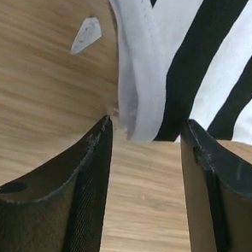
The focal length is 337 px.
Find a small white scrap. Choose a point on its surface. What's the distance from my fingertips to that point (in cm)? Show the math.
Where the fingertips would meet: at (147, 127), depth ≈ 14.9 cm
Small white scrap: at (87, 34), depth ≈ 13.1 cm
Ahead = object depth - fingertip depth = 13.1 - 14.9 = -1.8 cm
Right of the fingertips ≈ -2.3 cm
Down from the fingertips ≈ -3.8 cm
Distance = sqrt(ahead^2 + right^2 + down^2) = sqrt((-1.8)^2 + (-2.3)^2 + (-3.8)^2) = 4.8 cm
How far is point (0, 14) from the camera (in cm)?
11.6
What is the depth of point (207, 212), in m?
0.08
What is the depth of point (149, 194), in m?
0.18
